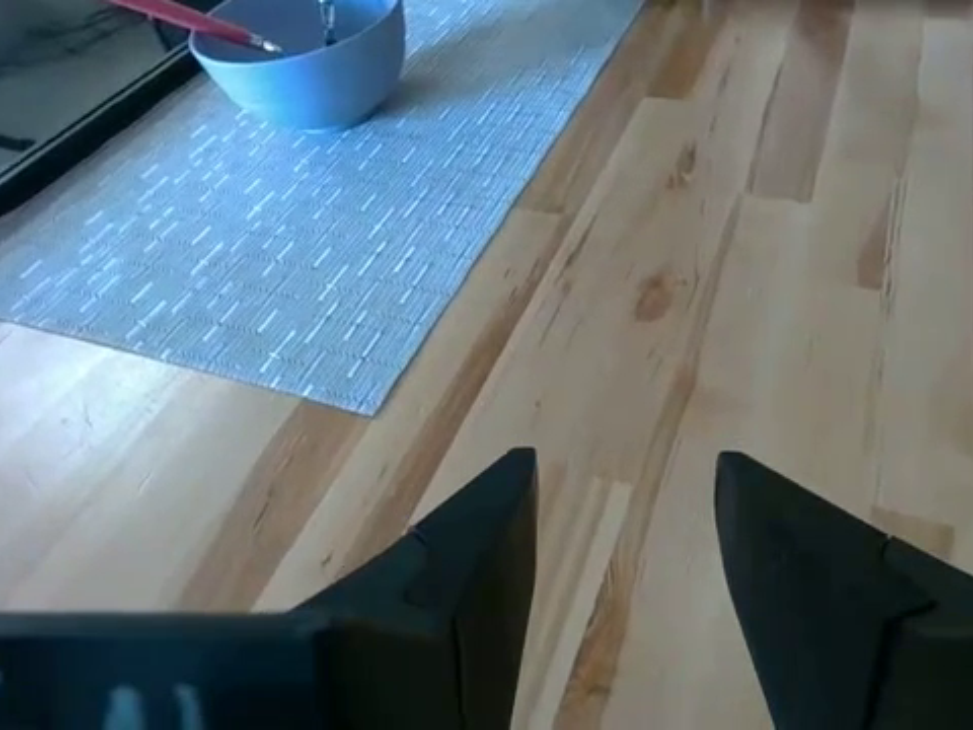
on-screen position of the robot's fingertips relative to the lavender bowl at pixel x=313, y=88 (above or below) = Below.
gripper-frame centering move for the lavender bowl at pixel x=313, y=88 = Left by 190 mm, up by 87 mm.
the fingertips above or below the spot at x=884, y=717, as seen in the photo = Above.
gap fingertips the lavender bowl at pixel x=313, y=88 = 437 mm.
